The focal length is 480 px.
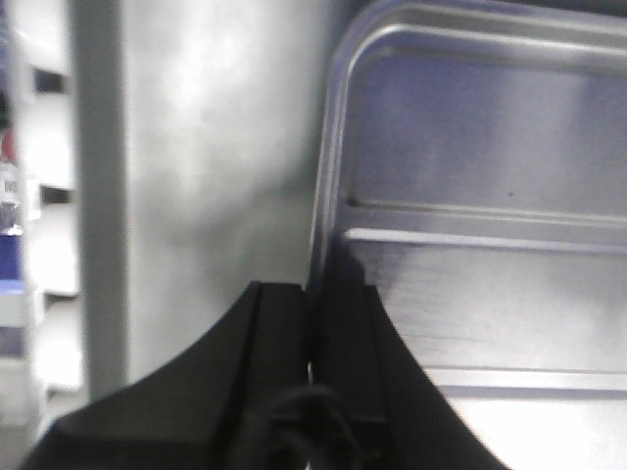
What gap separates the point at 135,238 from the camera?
0.14 metres

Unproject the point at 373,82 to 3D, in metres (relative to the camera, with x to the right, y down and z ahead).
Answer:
(0.018, -0.032, 0.120)

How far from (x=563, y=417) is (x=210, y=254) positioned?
119 mm

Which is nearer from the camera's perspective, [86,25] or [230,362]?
[230,362]

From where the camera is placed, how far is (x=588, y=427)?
150mm

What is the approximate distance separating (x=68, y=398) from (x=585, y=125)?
0.17 meters

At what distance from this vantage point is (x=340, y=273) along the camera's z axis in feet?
0.44

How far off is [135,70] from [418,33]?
7.3 cm

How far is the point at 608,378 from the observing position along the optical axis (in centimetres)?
14.7

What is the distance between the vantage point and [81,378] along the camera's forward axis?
0.14m

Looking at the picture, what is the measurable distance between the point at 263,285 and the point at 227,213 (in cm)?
3.3

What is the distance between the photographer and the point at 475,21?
0.11 metres

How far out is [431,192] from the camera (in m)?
0.13

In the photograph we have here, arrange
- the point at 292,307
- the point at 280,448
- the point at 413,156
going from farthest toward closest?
1. the point at 413,156
2. the point at 292,307
3. the point at 280,448

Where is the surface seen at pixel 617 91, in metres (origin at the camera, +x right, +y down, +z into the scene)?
(0.083, -0.032, 0.127)

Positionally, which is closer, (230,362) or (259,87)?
(230,362)

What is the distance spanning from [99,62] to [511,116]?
0.351ft

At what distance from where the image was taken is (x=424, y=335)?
0.14m

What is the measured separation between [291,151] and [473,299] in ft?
0.22

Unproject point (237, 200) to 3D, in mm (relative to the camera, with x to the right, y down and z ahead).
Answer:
(-18, -4, 137)

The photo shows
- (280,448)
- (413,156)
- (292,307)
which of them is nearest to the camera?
(280,448)

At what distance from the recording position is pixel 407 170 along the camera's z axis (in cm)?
12.9
